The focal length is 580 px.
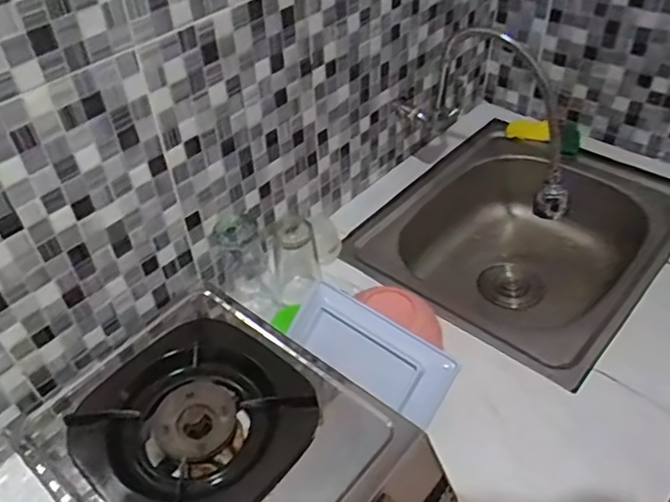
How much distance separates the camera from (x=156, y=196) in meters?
0.68

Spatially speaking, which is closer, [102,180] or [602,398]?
[102,180]

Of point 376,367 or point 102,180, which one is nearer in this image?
point 102,180

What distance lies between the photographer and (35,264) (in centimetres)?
59.5

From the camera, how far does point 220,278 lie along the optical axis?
2.668 ft

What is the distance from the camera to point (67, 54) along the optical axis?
20.71 inches

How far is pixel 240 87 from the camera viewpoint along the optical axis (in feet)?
2.32

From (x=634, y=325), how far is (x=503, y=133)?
0.45 metres

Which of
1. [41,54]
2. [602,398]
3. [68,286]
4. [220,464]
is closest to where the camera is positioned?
[41,54]

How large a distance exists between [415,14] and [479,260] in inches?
17.98

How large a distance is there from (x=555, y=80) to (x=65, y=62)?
2.838ft

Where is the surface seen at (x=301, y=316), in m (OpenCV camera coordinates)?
(-0.044, 0.085, 0.749)

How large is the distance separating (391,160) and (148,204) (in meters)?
0.51

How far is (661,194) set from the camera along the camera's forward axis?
1003mm

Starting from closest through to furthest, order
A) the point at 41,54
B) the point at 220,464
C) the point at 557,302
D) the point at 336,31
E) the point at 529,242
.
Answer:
the point at 41,54 → the point at 220,464 → the point at 336,31 → the point at 557,302 → the point at 529,242

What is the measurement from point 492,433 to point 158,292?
0.45 meters

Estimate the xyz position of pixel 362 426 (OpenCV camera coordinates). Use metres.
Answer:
(0.026, 0.172, 0.570)

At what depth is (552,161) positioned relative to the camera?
1086 mm

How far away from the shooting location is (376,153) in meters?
1.01

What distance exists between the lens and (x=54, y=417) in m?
0.71

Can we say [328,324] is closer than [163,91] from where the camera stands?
No

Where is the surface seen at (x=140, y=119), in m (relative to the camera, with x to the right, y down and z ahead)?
(-0.211, -0.143, 0.617)

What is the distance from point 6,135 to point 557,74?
92.1 cm
